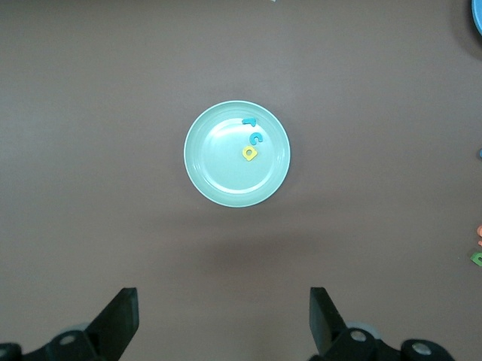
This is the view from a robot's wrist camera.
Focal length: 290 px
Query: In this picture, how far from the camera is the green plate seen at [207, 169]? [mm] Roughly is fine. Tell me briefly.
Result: About 564 millimetres.
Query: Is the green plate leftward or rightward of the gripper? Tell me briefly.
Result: Looks like left.
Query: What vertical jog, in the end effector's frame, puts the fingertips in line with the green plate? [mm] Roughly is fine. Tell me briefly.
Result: Shift 54 millimetres up to line up.
